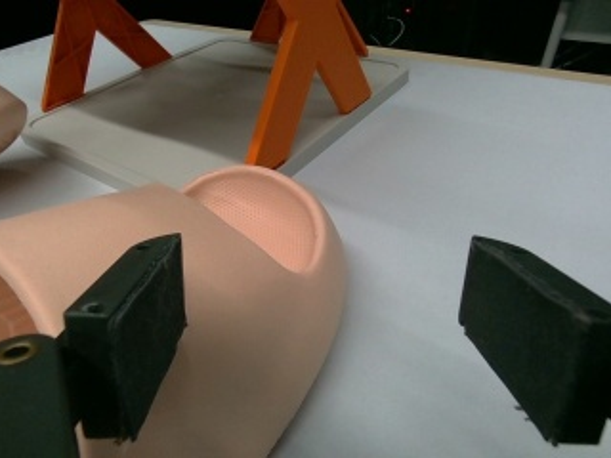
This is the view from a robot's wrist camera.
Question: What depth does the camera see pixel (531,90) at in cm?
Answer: Roughly 33.9cm from the viewpoint.

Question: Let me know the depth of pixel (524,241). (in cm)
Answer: Its depth is about 21.0cm.

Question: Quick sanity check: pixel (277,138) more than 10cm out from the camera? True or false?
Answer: True.

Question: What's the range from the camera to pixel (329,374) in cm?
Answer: Depth: 16.0cm.

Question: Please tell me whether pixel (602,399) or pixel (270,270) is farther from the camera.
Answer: Pixel (270,270) is more distant.

